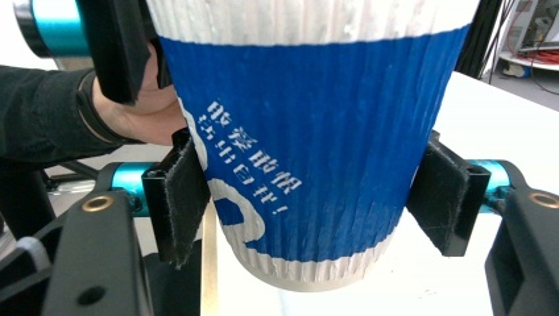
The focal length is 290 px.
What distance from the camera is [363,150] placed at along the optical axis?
0.214 ft

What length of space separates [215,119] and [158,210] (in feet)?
0.10

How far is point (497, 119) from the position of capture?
0.44 m

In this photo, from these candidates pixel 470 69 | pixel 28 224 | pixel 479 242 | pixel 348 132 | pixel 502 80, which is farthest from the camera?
pixel 502 80

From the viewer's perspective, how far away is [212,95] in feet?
0.23

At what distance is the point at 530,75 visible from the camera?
242.9cm

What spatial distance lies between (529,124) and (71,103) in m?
0.57

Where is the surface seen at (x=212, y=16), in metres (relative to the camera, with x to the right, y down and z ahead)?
(-0.014, -0.030, 0.061)

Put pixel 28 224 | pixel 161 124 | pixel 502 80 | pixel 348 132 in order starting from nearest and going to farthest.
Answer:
pixel 348 132 → pixel 161 124 → pixel 28 224 → pixel 502 80

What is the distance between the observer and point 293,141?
0.06m

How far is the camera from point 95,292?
4.9cm

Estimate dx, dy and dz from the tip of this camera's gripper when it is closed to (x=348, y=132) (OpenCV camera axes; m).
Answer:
(0.006, -0.012, -0.051)

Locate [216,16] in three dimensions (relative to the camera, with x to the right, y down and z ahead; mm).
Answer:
(-13, -30, 60)

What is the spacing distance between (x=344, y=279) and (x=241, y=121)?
0.230 ft

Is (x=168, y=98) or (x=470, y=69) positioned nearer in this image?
(x=168, y=98)

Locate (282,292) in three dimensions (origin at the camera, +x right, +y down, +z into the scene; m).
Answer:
(0.003, 0.108, 0.227)

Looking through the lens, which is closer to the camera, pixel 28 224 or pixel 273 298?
pixel 273 298

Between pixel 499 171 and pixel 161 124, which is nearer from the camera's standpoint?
pixel 499 171

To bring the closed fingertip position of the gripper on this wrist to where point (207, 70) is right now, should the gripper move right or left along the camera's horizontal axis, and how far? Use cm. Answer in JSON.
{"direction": "left", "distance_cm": 2.6}

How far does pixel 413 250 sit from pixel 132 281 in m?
0.26

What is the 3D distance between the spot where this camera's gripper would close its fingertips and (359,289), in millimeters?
159

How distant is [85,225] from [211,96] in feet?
0.13

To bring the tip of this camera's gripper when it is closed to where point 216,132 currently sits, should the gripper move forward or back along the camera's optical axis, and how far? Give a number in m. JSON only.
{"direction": "back", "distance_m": 0.044}

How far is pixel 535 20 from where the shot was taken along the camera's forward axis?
8.178ft

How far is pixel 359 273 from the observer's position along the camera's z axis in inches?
4.31

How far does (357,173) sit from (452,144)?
38.9 centimetres

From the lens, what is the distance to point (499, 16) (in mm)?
1137
